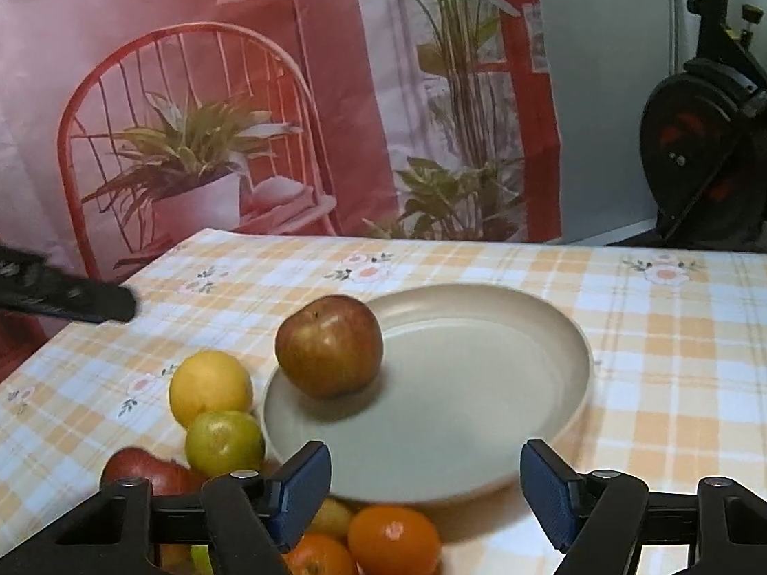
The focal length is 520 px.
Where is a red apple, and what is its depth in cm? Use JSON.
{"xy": [329, 344], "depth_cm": 29.4}
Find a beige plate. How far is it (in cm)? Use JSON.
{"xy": [483, 386], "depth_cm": 31.3}
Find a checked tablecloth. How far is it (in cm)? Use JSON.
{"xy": [758, 399], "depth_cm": 25.6}
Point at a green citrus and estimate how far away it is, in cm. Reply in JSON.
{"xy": [225, 442], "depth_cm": 25.6}
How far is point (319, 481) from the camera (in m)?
0.12
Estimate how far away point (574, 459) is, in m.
0.26
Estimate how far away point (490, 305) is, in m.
0.36
